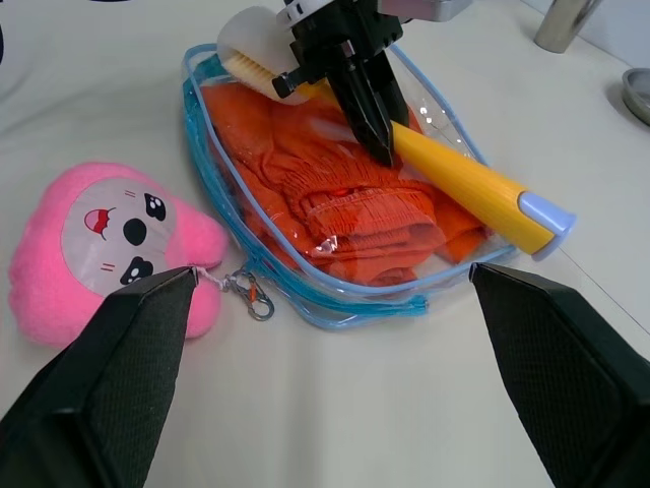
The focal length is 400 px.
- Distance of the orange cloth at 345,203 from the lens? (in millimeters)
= 257
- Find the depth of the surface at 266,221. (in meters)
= 0.230
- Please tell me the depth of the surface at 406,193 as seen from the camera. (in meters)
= 0.279
